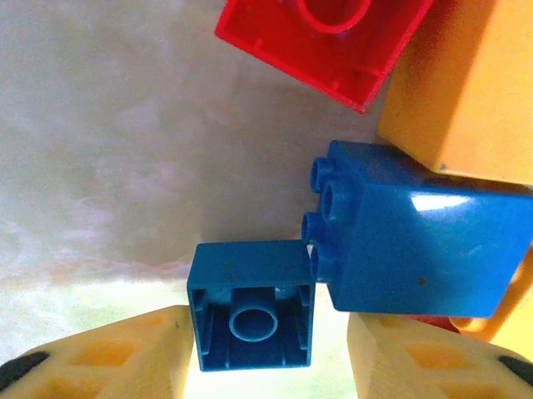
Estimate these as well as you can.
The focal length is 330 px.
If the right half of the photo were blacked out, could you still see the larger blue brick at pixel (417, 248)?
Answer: no
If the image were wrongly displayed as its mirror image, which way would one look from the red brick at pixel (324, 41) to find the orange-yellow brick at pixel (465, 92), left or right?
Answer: left
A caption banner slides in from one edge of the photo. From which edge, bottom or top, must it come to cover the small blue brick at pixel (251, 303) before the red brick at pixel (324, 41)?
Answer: bottom
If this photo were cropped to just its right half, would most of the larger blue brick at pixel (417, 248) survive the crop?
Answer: yes
